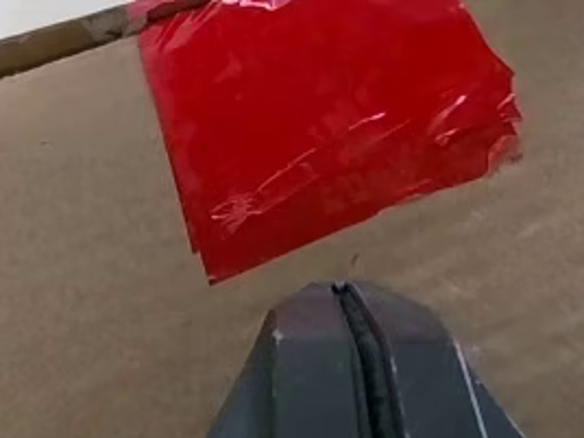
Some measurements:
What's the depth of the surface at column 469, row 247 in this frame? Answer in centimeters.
~10.8 centimeters
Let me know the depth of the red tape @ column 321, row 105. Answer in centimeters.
~11.9 centimeters
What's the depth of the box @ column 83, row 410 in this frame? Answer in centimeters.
~9.9 centimeters
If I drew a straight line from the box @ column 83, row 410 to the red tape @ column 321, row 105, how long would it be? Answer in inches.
~2.0 inches
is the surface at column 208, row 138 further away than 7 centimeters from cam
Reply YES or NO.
YES
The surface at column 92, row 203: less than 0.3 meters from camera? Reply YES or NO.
YES
